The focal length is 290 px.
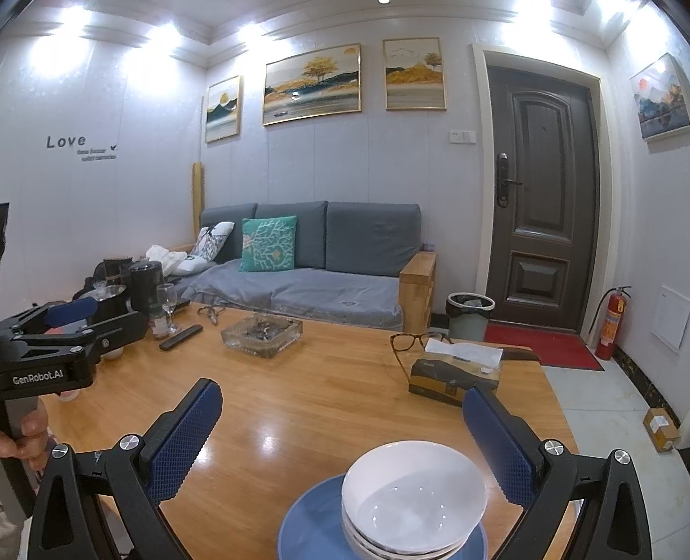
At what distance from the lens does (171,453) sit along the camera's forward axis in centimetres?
6.3

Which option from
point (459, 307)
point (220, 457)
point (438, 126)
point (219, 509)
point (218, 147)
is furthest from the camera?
point (218, 147)

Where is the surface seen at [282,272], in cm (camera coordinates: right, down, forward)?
(-40.6, -5.1, 185.7)

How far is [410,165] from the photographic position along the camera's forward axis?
5.713 feet

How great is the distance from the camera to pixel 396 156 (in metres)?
1.758

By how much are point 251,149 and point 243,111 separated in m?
0.385

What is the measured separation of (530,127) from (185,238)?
2.939 meters

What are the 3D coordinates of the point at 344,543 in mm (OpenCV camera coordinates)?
(1, 268, 203)

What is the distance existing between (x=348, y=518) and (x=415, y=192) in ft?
6.021

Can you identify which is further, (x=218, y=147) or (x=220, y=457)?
(x=218, y=147)

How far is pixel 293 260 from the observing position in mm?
1958

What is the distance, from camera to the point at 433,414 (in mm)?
436

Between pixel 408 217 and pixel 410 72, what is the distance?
3.419 ft

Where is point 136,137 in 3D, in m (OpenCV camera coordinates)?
(-1.598, -1.151, 1.597)

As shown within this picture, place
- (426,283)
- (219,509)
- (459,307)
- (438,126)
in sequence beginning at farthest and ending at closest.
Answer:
1. (438,126)
2. (459,307)
3. (426,283)
4. (219,509)

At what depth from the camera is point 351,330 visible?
0.783 meters

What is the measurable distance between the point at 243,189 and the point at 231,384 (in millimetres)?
2033

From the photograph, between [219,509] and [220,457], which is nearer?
[219,509]

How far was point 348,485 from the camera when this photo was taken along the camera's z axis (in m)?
0.185

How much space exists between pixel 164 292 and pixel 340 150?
1.580 metres

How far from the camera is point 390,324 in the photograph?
1.190 m

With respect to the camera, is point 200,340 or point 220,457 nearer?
point 220,457

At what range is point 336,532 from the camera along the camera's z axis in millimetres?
215
